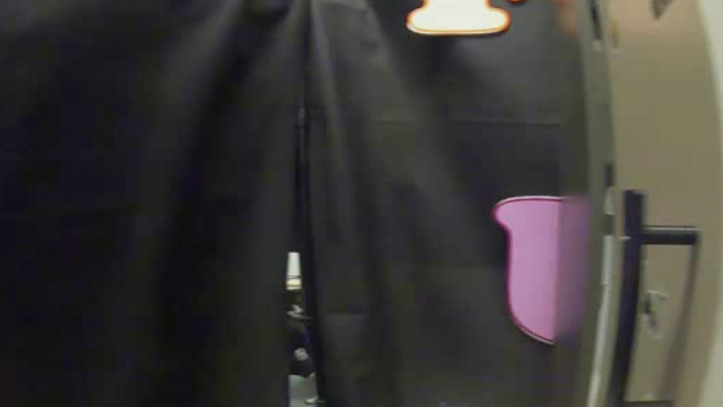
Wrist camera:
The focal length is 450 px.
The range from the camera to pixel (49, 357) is 0.369 m.
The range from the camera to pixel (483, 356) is 0.744 m.
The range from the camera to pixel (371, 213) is 0.791 m.
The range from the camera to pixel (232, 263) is 0.673 m.
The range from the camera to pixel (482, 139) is 0.741 m.
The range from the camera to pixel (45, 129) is 0.377 m.
